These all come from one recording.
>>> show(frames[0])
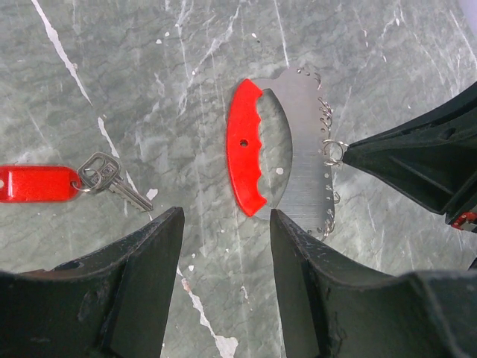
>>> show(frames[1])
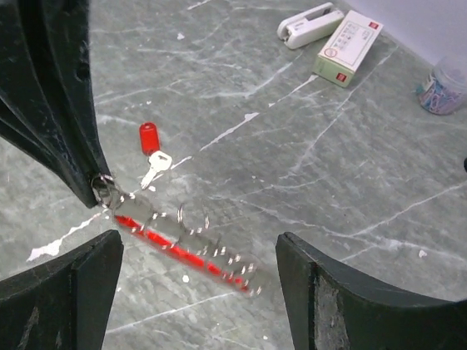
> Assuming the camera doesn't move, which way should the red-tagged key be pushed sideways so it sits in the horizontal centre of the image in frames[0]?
Right.
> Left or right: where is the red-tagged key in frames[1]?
Left.
